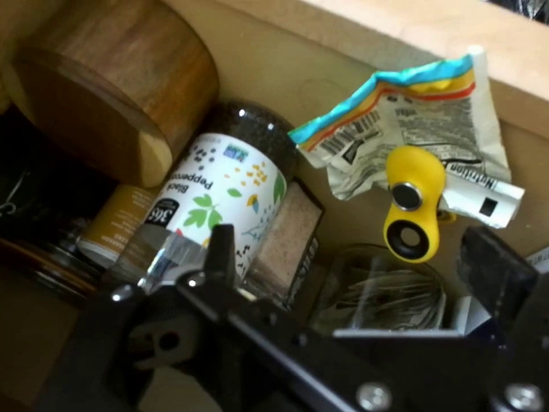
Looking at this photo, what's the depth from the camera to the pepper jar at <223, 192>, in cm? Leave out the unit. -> 22.2
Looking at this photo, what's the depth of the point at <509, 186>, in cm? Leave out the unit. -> 20.0
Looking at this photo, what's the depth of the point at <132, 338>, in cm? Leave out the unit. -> 10.0
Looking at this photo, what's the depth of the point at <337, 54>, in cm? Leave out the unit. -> 19.0
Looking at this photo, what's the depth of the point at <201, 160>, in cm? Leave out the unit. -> 23.1
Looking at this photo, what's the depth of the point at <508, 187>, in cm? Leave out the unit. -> 20.0
